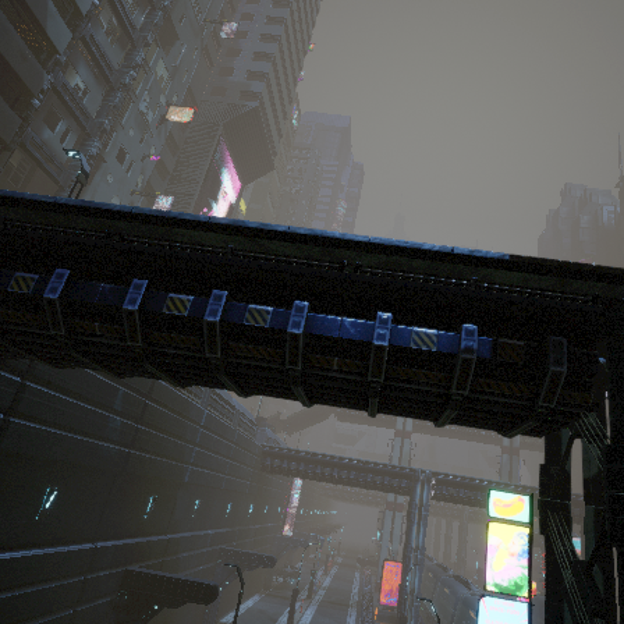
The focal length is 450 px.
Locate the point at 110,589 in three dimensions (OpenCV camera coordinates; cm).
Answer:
(-725, 1023, 1684)

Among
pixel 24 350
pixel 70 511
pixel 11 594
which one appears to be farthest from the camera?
pixel 70 511

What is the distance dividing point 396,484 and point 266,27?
51037mm

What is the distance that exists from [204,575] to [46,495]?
16.5m

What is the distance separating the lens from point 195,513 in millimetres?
24410

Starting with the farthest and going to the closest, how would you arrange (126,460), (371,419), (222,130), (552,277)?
1. (371,419)
2. (222,130)
3. (126,460)
4. (552,277)

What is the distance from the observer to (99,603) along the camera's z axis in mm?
16262

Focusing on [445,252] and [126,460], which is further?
[126,460]

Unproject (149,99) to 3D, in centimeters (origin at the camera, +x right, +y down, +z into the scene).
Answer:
(-1252, -1669, 3789)

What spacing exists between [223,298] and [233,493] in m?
26.6

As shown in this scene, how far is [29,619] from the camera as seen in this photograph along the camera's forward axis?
43.9 ft

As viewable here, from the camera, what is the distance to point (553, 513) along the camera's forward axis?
25.1 feet

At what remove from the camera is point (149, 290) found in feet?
25.3

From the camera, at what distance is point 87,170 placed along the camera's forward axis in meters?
17.8

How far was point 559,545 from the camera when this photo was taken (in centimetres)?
725

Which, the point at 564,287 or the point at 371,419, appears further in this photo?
the point at 371,419

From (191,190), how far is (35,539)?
35806 mm

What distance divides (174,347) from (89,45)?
1101 inches

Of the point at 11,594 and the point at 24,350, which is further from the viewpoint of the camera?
the point at 11,594

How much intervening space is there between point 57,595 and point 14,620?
5.28ft

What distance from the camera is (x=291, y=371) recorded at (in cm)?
726

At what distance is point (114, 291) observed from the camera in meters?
7.76

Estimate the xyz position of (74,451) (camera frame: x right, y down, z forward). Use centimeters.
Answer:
(-698, 423, 1405)
